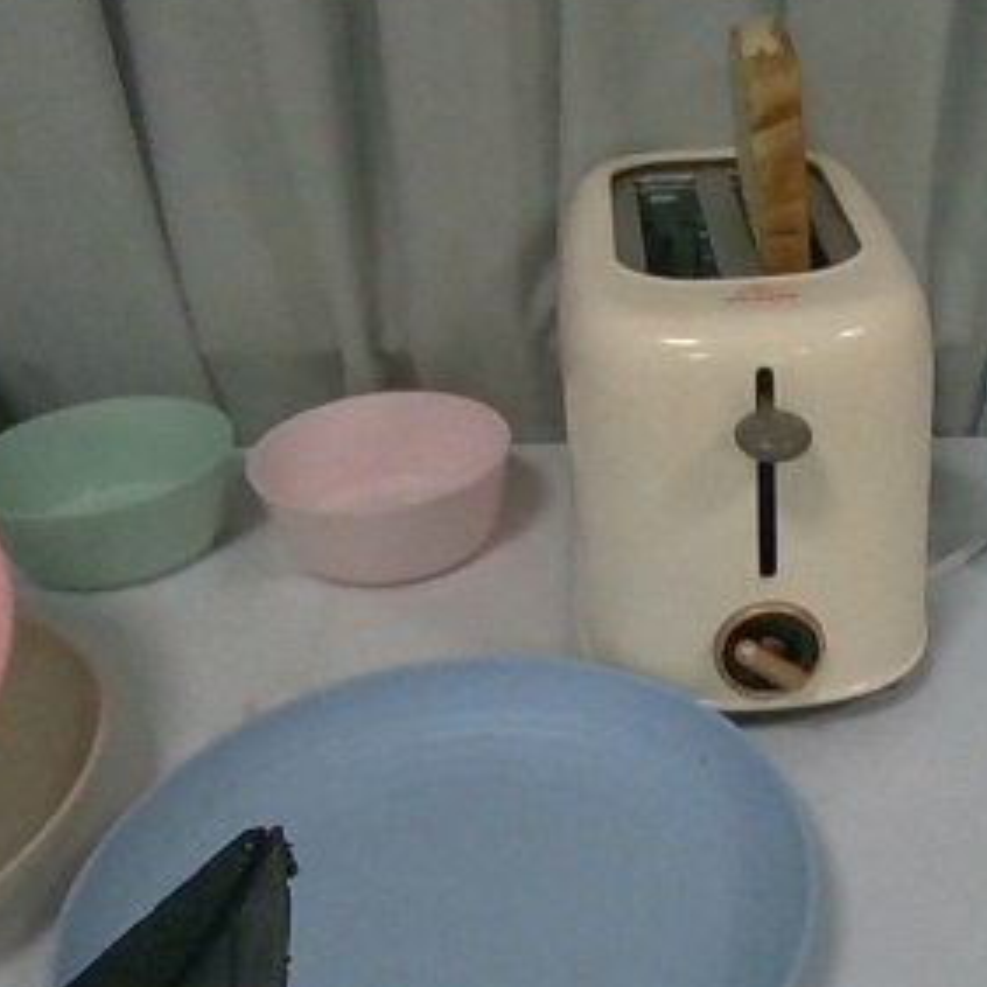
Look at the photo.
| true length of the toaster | 18.5cm. |
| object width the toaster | 12.5cm. |
